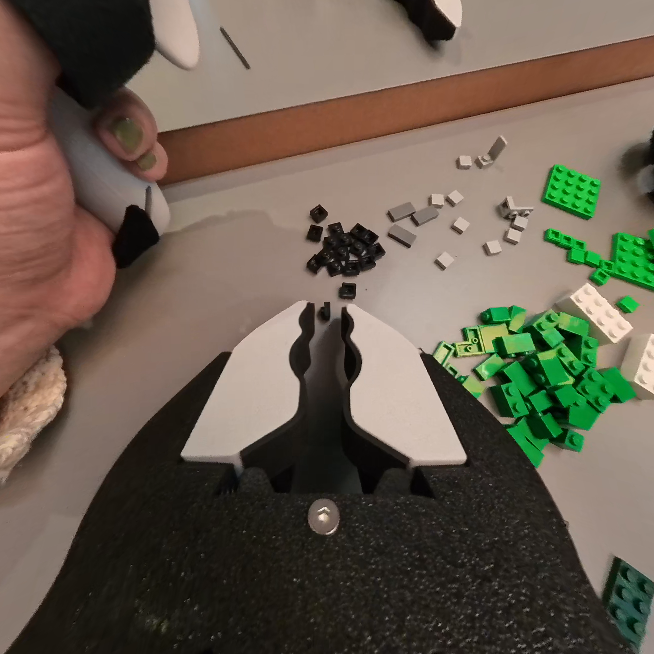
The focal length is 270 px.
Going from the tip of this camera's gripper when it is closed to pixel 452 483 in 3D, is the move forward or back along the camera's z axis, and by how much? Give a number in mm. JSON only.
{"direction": "back", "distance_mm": 85}

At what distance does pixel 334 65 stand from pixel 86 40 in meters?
0.156

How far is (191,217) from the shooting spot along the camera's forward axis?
16.6cm

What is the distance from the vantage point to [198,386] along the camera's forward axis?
8.1cm

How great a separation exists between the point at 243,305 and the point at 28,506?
128 mm

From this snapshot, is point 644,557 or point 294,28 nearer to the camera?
point 644,557

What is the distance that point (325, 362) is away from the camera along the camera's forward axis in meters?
0.145

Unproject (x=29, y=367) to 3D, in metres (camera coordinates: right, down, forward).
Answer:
(-0.116, 0.016, 0.107)

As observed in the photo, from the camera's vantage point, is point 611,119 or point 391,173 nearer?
point 391,173

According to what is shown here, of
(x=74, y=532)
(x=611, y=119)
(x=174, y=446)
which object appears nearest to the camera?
(x=174, y=446)

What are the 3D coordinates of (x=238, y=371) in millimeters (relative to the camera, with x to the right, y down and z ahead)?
(-28, 14, 86)

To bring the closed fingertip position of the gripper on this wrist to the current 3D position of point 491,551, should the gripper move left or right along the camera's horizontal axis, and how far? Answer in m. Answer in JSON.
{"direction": "right", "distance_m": 0.027}

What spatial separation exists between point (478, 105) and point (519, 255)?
11.6 centimetres

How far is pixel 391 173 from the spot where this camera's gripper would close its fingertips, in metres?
0.109

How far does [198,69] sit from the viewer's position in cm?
15.9

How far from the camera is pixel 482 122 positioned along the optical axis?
19.9cm

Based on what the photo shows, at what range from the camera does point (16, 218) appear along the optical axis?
0.238ft

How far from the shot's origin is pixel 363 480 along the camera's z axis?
0.130 m

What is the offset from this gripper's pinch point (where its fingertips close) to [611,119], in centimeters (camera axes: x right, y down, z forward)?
(21.5, -14.8, 6.4)

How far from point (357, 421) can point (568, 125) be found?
0.909 feet

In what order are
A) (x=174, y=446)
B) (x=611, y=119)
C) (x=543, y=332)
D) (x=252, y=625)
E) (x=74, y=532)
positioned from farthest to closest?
(x=611, y=119)
(x=543, y=332)
(x=74, y=532)
(x=174, y=446)
(x=252, y=625)

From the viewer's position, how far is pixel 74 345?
140mm

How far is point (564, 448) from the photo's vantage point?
0.441 ft

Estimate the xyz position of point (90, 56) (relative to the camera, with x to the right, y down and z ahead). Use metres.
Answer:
(-0.052, -0.059, 0.060)

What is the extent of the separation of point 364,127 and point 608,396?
0.207m

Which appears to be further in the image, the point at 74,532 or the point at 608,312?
the point at 608,312

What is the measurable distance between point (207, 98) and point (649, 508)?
31.0cm
